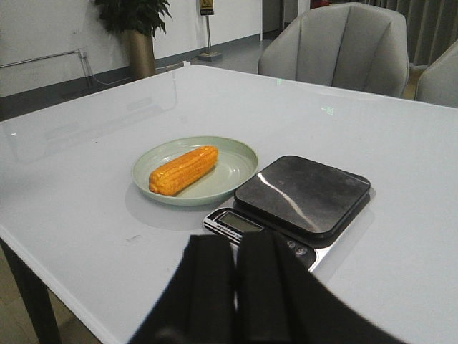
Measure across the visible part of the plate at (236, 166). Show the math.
Actual size ≈ 19.1 cm
Edges: (132, 170), (255, 170)
Size in the image = 255 − 132 = 123 px
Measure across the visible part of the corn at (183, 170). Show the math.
Actual size ≈ 4.3 cm
Edges: (177, 158), (191, 183)
Size in the image = √((191 − 177)² + (183 − 158)²) = 29 px
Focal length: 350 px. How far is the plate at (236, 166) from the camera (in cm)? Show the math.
Depth = focal length × actual size ÷ size in the image = 350 × 19.1 ÷ 123 = 54.3 cm
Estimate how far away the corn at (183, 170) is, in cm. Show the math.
Depth = focal length × actual size ÷ size in the image = 350 × 4.3 ÷ 29 = 51.9 cm
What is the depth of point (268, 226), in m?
0.41
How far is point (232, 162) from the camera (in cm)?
58.5
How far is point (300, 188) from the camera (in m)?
0.46
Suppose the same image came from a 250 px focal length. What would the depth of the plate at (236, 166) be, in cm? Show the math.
Depth = focal length × actual size ÷ size in the image = 250 × 19.1 ÷ 123 = 38.8 cm
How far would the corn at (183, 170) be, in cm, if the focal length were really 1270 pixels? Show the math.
Depth = focal length × actual size ÷ size in the image = 1270 × 4.3 ÷ 29 = 188.3 cm
